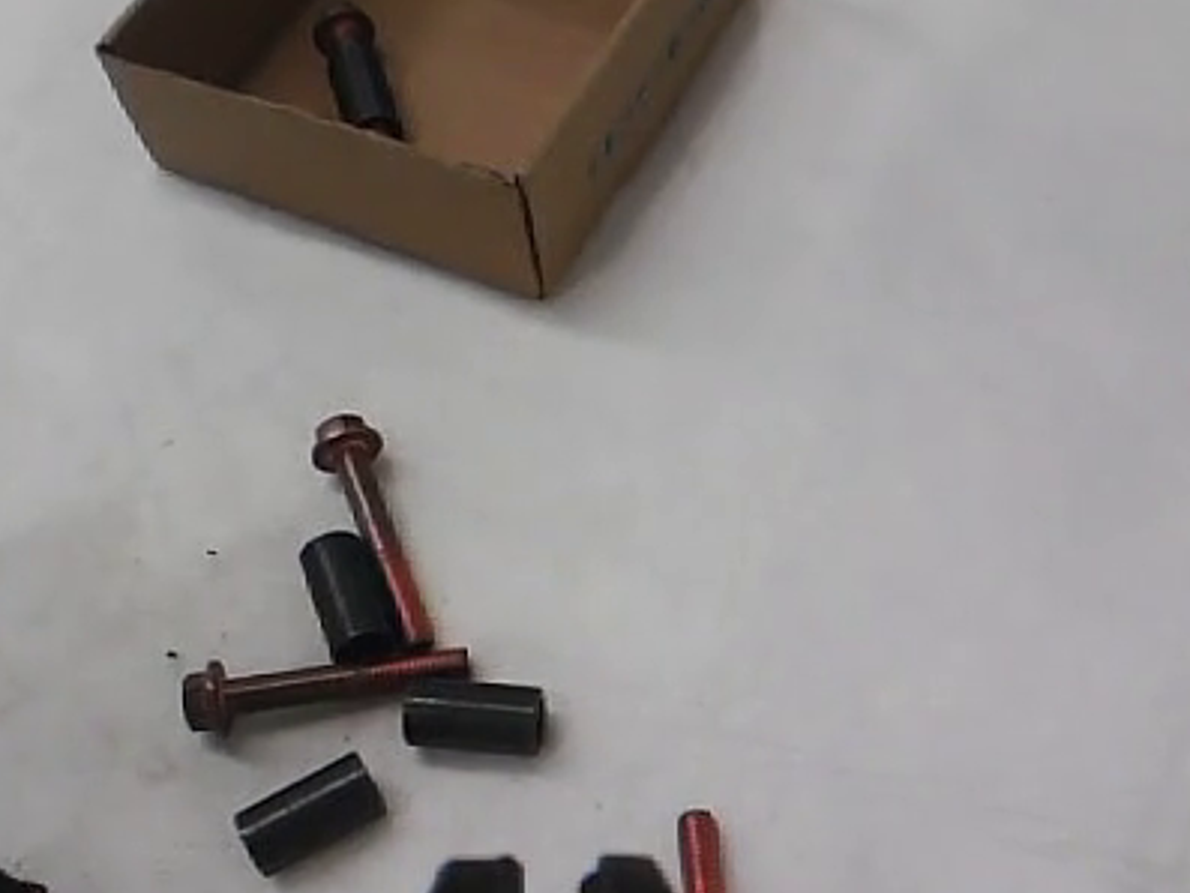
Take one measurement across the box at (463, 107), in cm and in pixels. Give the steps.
Actual span ≈ 17.6 cm
Endpoints: (124, 107), (672, 107)
Span in the image = 672 - 124 = 548 px
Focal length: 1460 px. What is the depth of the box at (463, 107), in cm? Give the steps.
Depth = focal length * actual span / span in the image = 1460 * 17.6 / 548 = 46.9 cm
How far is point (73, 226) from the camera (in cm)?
49.4
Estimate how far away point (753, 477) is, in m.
0.414
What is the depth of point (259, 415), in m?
0.446
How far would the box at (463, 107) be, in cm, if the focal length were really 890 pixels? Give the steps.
Depth = focal length * actual span / span in the image = 890 * 17.6 / 548 = 28.6 cm
